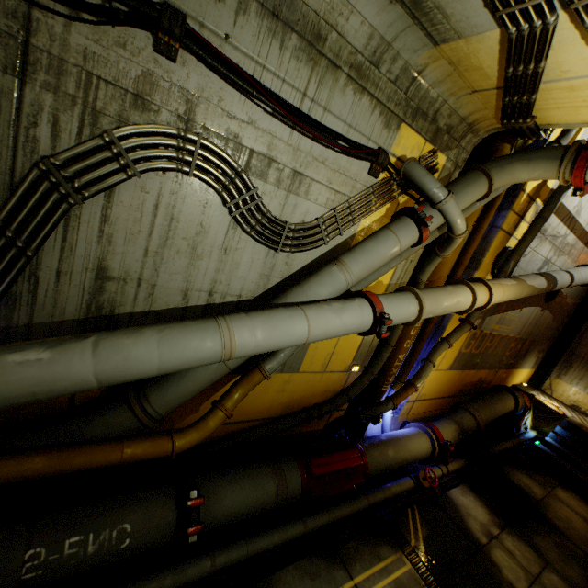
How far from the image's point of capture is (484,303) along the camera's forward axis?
550 centimetres

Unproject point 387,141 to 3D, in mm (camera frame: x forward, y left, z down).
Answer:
(4406, -1398, -2293)

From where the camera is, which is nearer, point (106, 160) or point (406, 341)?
point (106, 160)

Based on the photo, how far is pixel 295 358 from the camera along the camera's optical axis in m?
5.35

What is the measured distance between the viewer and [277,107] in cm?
336

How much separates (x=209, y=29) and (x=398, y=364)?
651 centimetres

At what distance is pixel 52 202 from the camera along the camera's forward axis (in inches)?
108

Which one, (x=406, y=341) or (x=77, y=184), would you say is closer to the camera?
(x=77, y=184)

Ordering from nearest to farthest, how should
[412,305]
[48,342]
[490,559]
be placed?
[48,342], [412,305], [490,559]

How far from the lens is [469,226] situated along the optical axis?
19.3ft

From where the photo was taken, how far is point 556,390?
12.9 meters

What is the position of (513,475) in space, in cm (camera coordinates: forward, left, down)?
(842, -628, 520)

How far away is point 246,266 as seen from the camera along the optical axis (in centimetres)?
411

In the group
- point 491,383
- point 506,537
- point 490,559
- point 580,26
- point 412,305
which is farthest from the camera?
point 491,383

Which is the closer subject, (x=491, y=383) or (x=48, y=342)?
(x=48, y=342)

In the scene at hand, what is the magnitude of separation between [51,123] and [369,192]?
12.6 feet

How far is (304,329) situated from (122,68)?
10.1 ft

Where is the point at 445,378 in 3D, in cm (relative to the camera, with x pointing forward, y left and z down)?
(894, -459, 256)

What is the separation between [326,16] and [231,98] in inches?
57.0

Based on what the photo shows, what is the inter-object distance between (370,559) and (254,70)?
7.13m

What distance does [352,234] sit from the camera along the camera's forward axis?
4.82m

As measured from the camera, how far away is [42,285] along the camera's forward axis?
3.04m

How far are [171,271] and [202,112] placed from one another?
1.81m
